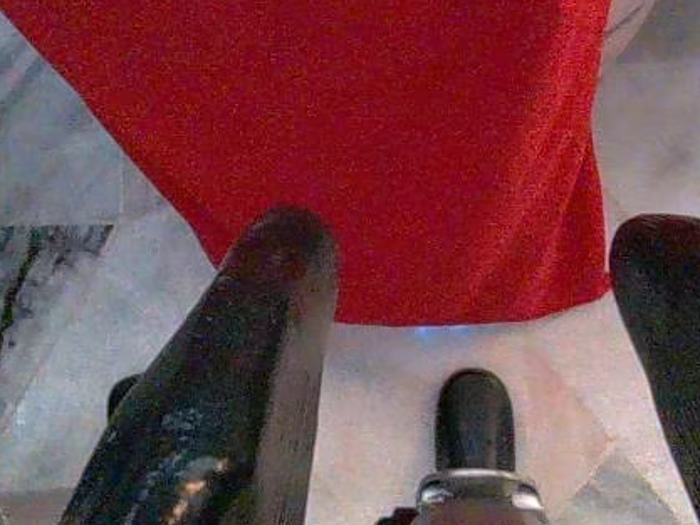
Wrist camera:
d(point [632, 143], point [42, 20]) (cm) = 49.2
distance camera to point [222, 114] (cm) = 36.9
point [506, 84] camera range (cm) = 31.2
sensor-to-point [338, 488] distance (cm) = 65.4
which farther point [632, 143] or point [42, 20] = point [632, 143]
distance from point [222, 114] to point [454, 297] (cm) = 23.8
